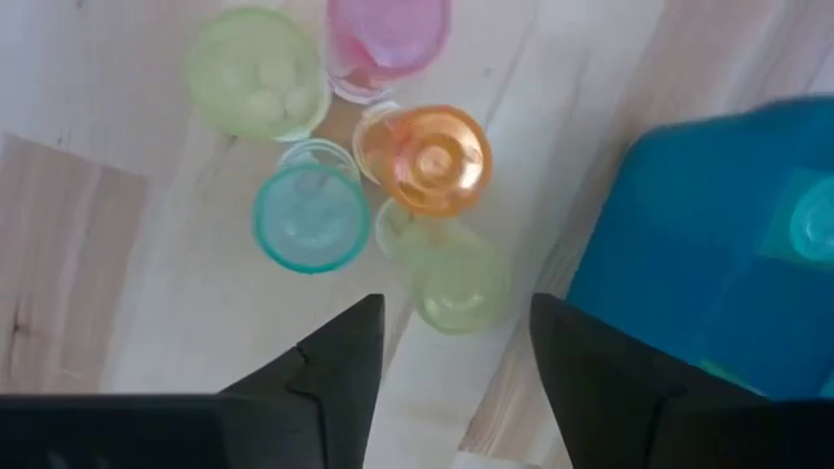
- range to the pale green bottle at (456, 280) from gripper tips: 0.8 inches
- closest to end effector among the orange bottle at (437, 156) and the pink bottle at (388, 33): the orange bottle
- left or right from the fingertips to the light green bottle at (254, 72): left
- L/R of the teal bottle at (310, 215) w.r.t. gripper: left
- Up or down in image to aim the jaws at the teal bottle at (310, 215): up
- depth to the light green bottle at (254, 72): 2.8 inches
